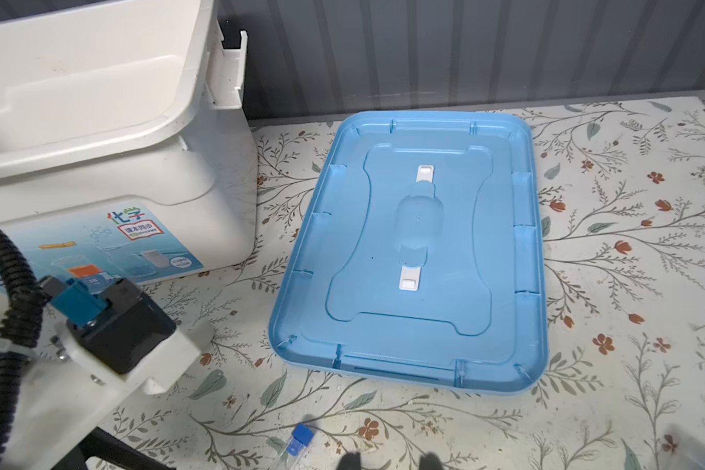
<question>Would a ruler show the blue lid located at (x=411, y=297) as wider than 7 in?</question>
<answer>yep</answer>
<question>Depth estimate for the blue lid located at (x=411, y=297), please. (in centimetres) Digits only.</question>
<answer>33.7</answer>
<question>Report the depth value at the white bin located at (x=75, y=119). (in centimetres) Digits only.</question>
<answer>40.9</answer>
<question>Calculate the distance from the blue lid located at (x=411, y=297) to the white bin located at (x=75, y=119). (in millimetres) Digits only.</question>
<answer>434</answer>
